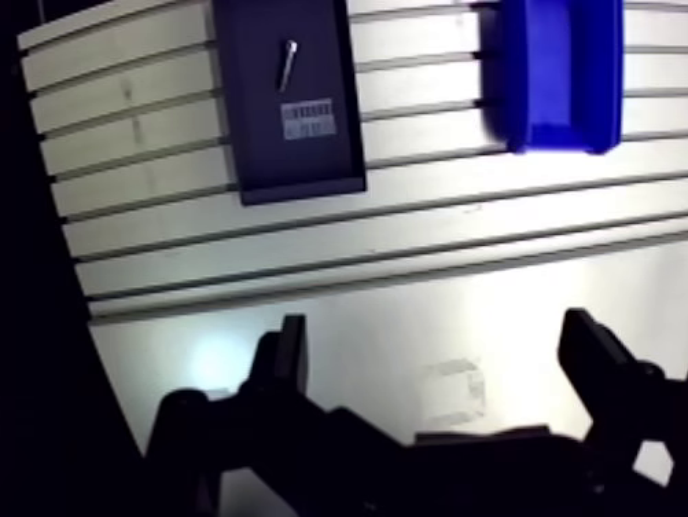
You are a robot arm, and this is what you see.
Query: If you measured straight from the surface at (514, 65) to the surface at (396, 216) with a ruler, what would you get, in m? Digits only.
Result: 0.199
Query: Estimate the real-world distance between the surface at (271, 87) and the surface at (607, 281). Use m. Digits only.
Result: 0.435
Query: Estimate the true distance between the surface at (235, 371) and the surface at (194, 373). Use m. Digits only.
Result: 0.050
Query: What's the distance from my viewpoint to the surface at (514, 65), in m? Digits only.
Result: 0.461
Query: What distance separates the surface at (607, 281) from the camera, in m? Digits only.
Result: 0.568
